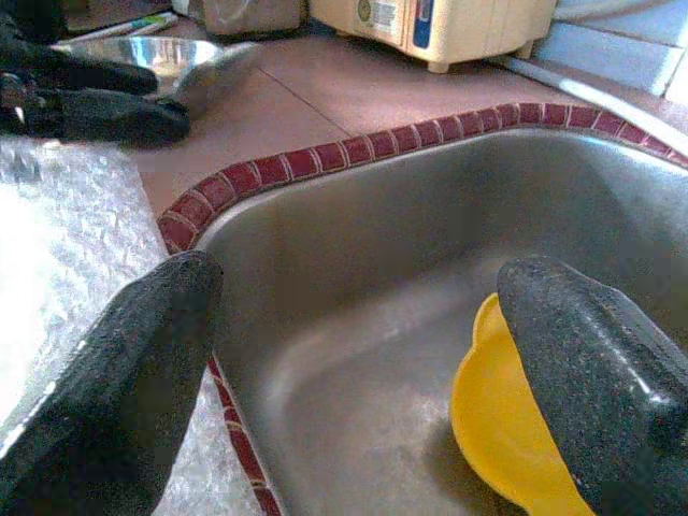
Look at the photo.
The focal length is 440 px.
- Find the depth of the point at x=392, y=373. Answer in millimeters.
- 325 millimeters.
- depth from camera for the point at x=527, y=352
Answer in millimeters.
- 85 millimeters.
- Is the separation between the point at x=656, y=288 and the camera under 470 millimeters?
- Yes.
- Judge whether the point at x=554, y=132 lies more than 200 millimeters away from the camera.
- Yes.
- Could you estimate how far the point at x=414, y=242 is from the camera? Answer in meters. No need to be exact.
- 0.34 meters.
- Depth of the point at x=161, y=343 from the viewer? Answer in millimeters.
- 68 millimeters.
